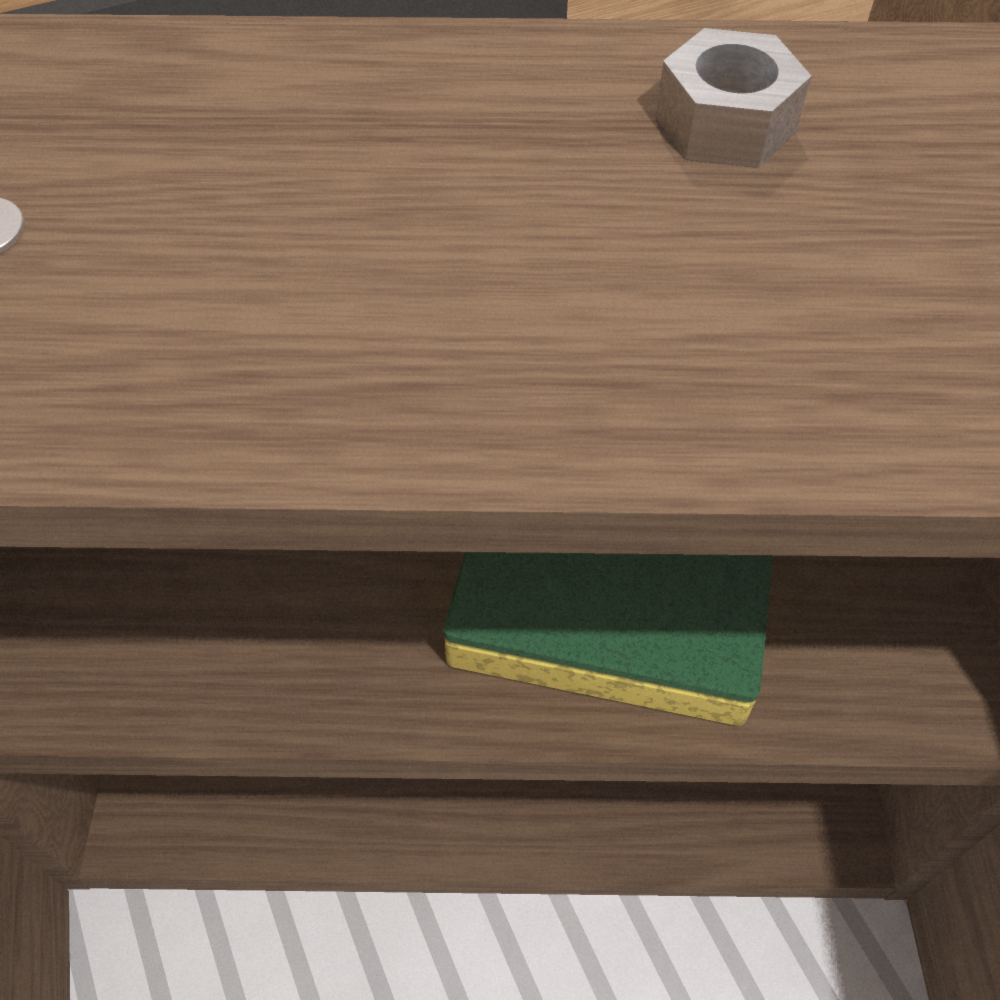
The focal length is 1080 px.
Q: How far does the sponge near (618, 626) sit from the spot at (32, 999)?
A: roughly 258 mm
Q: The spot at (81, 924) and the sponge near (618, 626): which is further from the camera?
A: the spot at (81, 924)
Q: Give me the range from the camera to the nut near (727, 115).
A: roughly 266 mm
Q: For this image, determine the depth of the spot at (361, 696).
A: roughly 343 mm
